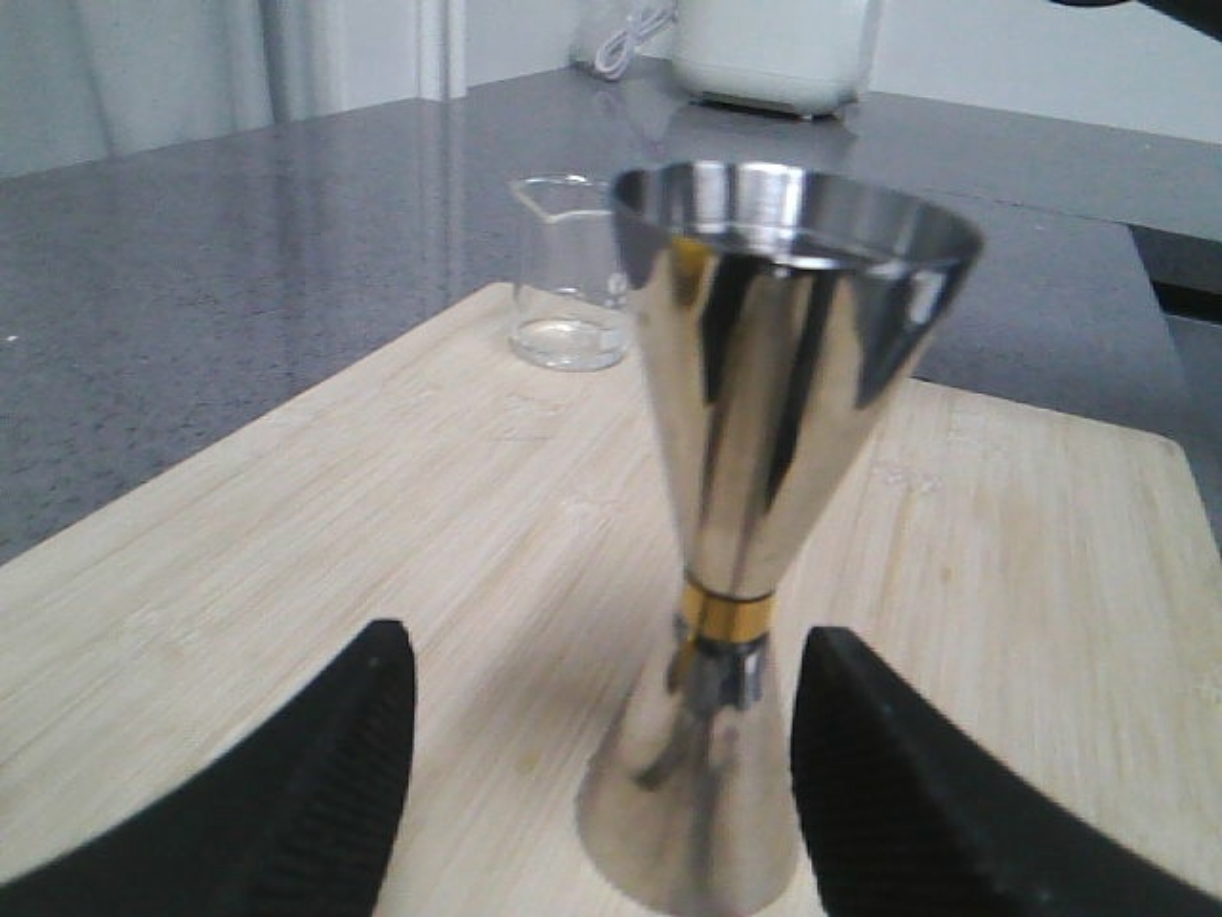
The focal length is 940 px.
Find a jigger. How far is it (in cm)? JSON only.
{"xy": [783, 383], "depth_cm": 11.1}
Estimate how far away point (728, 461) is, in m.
0.12
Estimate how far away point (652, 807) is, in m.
0.16
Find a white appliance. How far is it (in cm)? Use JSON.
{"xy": [774, 46], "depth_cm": 96.7}
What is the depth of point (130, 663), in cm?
19.5
